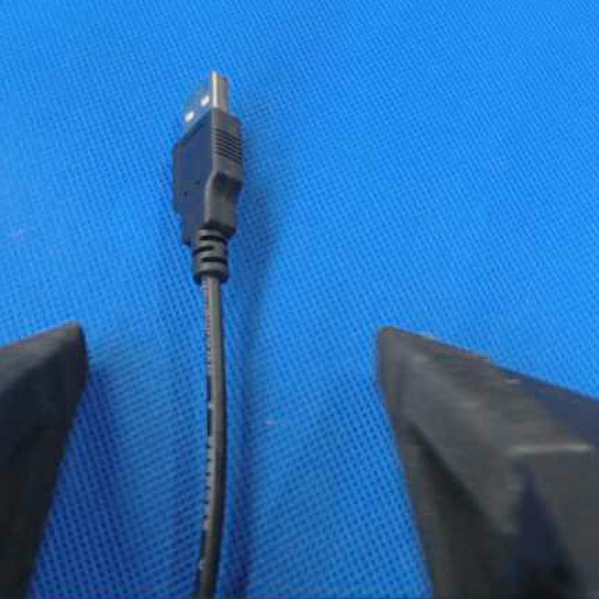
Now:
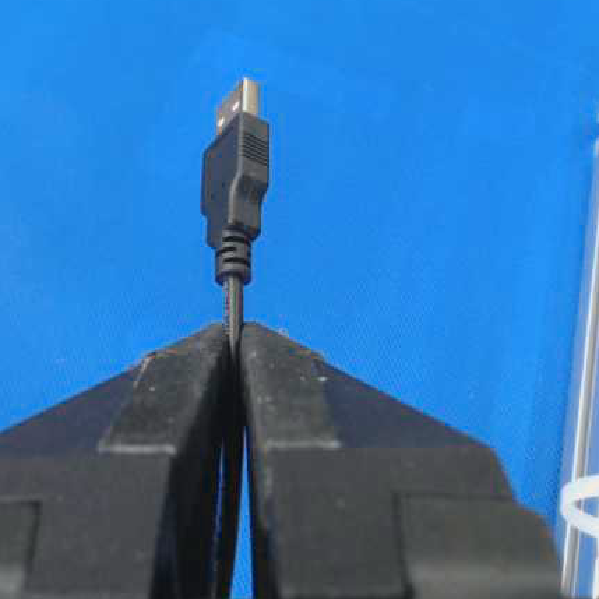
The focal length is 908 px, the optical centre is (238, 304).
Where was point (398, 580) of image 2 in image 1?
on the gripper
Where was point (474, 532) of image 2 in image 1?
on the gripper
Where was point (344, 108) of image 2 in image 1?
out of view
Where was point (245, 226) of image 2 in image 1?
moved
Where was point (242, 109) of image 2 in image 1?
moved
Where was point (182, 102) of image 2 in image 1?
out of view
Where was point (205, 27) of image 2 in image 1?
out of view
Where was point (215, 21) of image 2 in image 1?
out of view
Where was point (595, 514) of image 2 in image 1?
out of view
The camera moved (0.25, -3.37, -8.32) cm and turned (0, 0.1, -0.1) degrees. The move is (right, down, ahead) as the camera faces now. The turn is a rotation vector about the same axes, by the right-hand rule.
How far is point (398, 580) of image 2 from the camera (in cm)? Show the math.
In image 1: it moves with the camera, so can't triangulate
Depth by eye ~ 7.7 cm
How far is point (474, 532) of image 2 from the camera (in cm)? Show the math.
In image 1: it moves with the camera, so can't triangulate
Depth by eye ~ 7.9 cm
